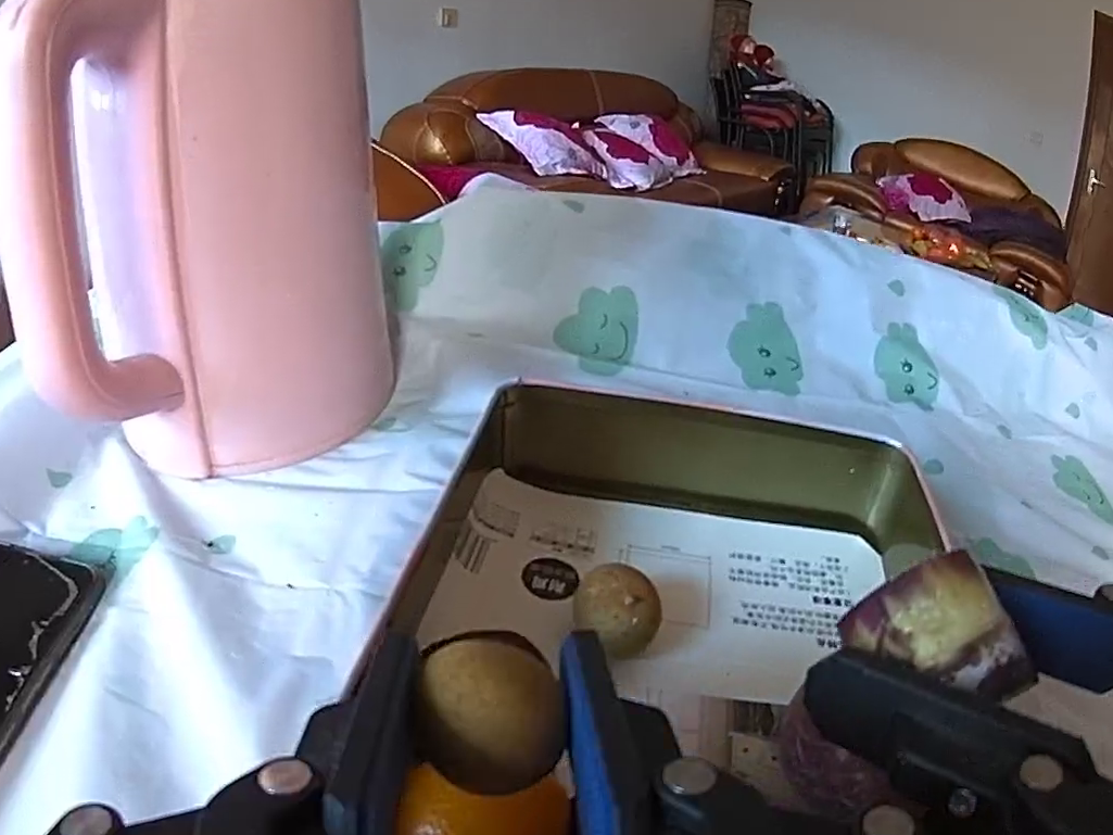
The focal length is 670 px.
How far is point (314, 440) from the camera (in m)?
0.270
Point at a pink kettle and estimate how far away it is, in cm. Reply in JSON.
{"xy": [172, 106], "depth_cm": 17.9}
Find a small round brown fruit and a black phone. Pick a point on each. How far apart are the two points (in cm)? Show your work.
Small round brown fruit: at (618, 602), depth ≈ 17.7 cm
Black phone: at (3, 625), depth ≈ 17.7 cm
Gap in the image plane ≈ 19.9 cm
Depth gap = 17.7 - 17.7 = 0.0 cm
Distance = √(gap in the image plane² + depth gap²) = √(19.9² + 0.0²) = 19.9 cm
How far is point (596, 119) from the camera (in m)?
2.665
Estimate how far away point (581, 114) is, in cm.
265.0
